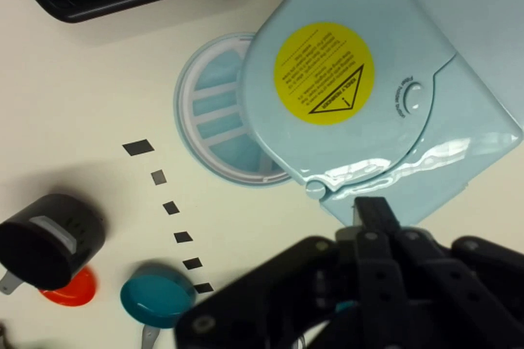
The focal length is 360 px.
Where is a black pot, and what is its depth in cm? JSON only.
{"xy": [49, 237], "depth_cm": 44.1}
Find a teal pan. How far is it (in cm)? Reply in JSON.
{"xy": [158, 298], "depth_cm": 58.0}
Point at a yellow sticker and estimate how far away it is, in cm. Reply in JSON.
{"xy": [323, 72], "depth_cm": 22.9}
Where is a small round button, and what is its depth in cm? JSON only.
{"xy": [413, 98], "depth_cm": 23.0}
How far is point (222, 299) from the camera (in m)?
0.095
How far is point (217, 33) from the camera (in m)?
0.419
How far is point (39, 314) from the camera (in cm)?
62.8
